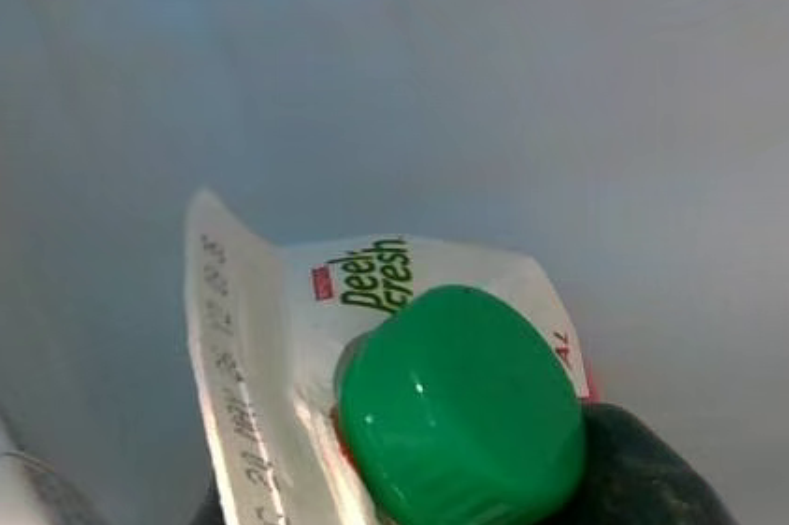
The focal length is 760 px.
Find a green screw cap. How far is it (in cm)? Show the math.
Position in the image: (460, 419)
Edges: (390, 318), (530, 524)
Size in the image = √((530 − 390)² + (524 − 318)²) = 249 px
Real size ≈ 2.5 cm
Depth = focal length × real size / size in the image = 760 × 2.5 / 249 = 7.6 cm
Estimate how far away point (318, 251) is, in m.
0.097
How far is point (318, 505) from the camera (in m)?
0.070
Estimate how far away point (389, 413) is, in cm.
7.4
